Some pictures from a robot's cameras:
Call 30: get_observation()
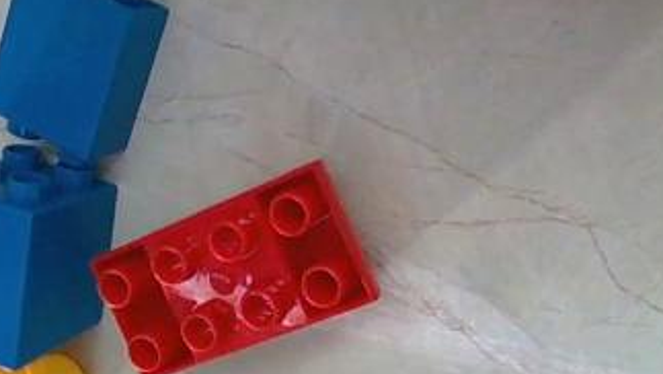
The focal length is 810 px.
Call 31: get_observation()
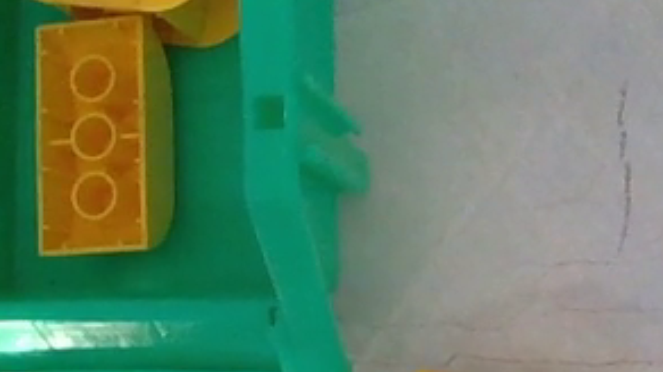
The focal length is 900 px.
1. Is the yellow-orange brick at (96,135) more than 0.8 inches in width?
Yes
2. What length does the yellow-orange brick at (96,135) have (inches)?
2.5 inches
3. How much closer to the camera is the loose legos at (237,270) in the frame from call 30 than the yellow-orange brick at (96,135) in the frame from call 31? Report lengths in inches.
2.8 inches
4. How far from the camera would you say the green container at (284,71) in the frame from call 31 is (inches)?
6.9 inches
